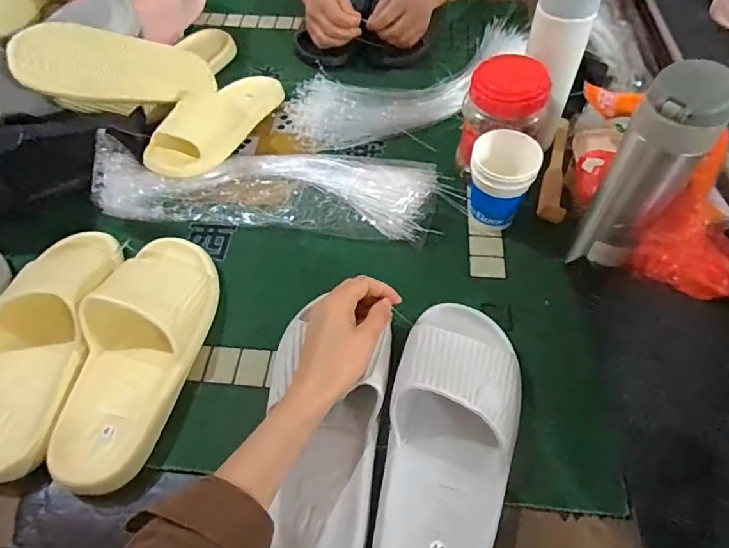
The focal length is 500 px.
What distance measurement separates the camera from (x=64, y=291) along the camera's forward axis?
0.532 metres

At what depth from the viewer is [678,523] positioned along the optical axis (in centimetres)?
39.3

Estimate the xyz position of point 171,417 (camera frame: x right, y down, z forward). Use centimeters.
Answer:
(-18.2, 13.6, 47.6)

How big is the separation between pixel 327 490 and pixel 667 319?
0.352m

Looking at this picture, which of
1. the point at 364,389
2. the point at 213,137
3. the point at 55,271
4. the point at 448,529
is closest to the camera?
the point at 448,529

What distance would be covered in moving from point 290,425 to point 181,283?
213mm

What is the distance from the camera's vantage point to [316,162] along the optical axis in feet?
2.069

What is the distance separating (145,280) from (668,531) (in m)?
0.523

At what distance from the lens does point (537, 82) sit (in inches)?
21.66

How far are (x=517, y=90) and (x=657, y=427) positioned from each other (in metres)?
0.367

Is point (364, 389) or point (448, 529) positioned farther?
point (364, 389)

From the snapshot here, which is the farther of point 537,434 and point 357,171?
point 357,171

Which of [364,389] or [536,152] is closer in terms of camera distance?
[364,389]

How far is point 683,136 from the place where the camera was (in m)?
0.405

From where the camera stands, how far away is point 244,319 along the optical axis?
54.4 cm

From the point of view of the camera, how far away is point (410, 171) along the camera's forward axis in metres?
0.585

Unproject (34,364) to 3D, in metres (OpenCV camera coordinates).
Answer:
(-0.321, 0.088, 0.490)

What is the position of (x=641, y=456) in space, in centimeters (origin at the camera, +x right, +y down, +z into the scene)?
(23.6, 15.6, 42.9)

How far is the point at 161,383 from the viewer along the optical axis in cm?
47.0

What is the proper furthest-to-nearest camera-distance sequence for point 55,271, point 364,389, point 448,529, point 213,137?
point 213,137, point 55,271, point 364,389, point 448,529

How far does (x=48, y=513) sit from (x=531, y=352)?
0.469 metres

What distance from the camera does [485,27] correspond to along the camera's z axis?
0.906 m

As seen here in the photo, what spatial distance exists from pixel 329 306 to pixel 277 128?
15.51 inches
